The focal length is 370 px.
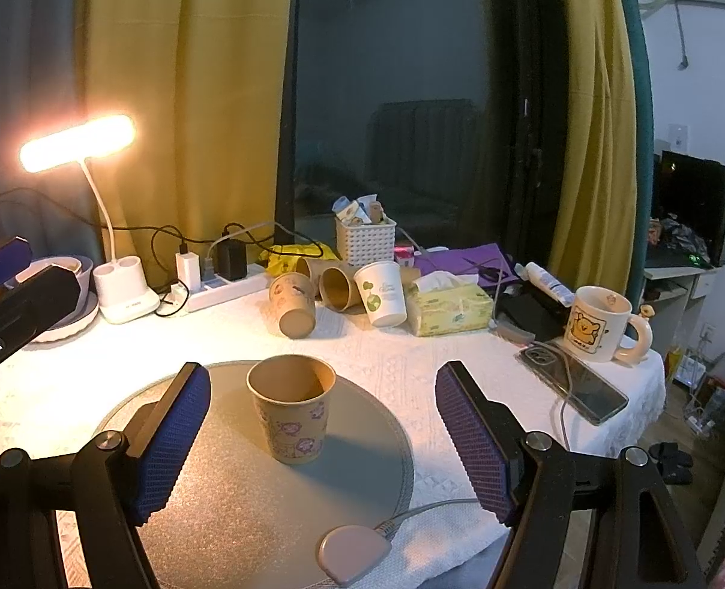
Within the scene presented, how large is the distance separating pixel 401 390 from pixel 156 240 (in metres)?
0.470

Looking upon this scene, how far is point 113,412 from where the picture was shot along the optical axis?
32.4cm

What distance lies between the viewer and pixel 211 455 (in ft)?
0.996

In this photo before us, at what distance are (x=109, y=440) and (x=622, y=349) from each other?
1.942 ft

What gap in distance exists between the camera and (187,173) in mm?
544

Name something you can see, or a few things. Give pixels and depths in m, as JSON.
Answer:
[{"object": "round mat", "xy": [219, 522], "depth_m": 0.238}, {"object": "cup", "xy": [292, 409], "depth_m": 0.269}]

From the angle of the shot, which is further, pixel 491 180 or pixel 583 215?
pixel 491 180

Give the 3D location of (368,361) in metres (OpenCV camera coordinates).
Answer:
(0.008, 0.087, 0.479)

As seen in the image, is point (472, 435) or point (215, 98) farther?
point (215, 98)

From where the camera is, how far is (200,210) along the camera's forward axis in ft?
1.908

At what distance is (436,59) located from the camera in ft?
2.934

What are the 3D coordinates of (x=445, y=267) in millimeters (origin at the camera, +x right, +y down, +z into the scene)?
(161, -51, 702)

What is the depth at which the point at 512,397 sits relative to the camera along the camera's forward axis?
0.410 metres

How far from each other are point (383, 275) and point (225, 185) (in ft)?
1.034

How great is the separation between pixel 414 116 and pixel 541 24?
23.55 inches

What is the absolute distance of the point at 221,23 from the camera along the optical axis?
0.439 meters

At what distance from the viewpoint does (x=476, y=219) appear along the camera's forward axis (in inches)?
48.71

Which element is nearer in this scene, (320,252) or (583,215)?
(320,252)
